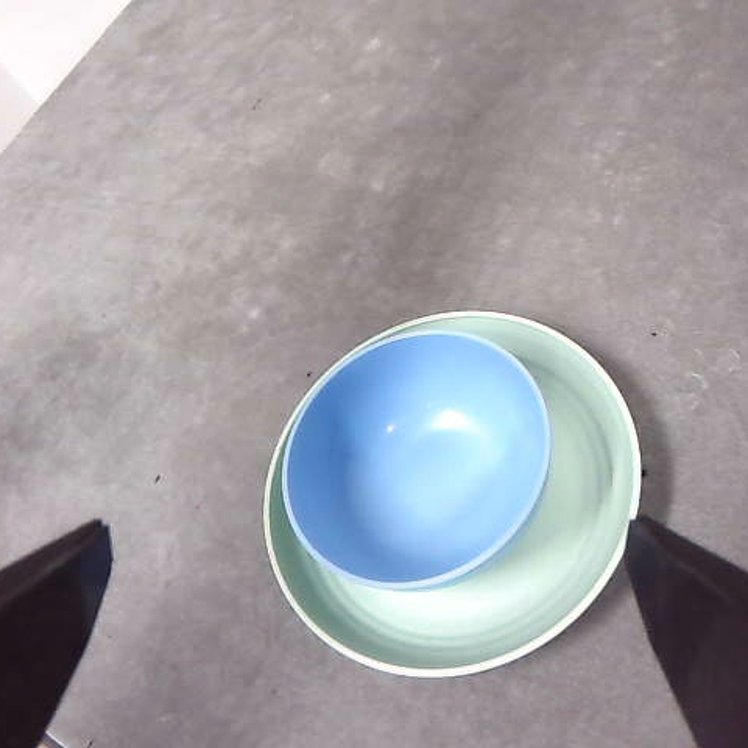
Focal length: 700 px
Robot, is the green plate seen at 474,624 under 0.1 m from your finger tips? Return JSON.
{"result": false}
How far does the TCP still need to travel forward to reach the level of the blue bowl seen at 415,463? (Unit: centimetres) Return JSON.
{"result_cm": 24.7}
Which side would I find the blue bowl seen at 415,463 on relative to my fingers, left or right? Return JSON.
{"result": "right"}
